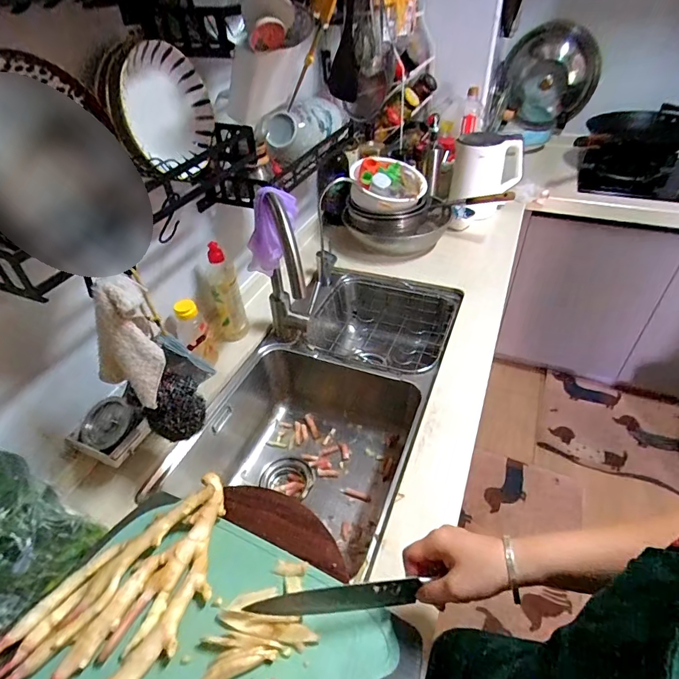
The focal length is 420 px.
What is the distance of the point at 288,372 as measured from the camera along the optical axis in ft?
3.095

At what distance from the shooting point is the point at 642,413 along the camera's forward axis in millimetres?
1678

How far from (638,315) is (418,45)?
1.282m

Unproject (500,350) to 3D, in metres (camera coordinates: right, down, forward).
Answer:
(0.729, 0.052, 1.913)

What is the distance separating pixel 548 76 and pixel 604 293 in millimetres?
885

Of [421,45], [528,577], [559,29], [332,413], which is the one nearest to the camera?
[528,577]

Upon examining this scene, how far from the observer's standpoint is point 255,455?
3.070 feet

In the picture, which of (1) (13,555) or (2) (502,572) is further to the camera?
(1) (13,555)

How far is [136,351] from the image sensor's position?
0.508m

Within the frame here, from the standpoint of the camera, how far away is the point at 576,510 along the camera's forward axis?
1451 millimetres

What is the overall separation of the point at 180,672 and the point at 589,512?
4.791 ft

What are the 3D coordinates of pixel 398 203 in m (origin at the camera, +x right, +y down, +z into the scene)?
(0.154, -0.352, 1.097)

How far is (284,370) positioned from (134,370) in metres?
0.444

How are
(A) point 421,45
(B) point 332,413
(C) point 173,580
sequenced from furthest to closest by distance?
1. (A) point 421,45
2. (B) point 332,413
3. (C) point 173,580

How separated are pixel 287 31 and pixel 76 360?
1.990 feet

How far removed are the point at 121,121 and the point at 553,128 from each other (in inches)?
71.70

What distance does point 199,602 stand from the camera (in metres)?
0.499

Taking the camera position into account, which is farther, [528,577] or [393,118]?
[393,118]

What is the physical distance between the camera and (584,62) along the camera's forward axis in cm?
176.2

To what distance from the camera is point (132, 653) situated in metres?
0.449

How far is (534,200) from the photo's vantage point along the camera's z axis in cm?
141.1

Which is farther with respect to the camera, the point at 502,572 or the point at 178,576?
the point at 178,576

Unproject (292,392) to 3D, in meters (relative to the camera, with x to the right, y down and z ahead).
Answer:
(-0.108, 0.123, 0.974)
